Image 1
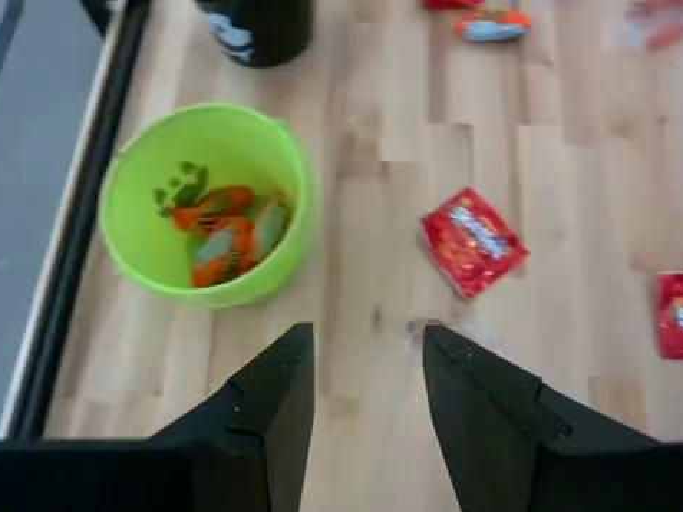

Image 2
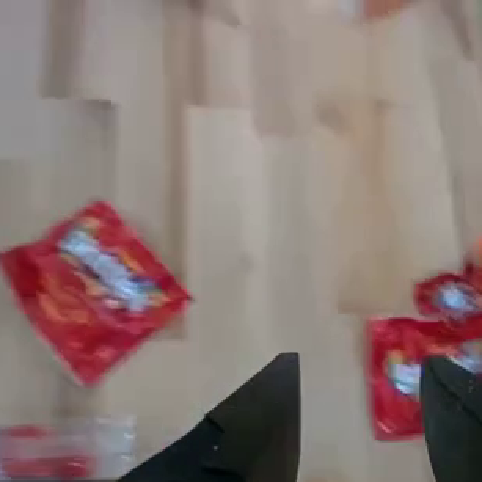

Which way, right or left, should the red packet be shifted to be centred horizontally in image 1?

Left.

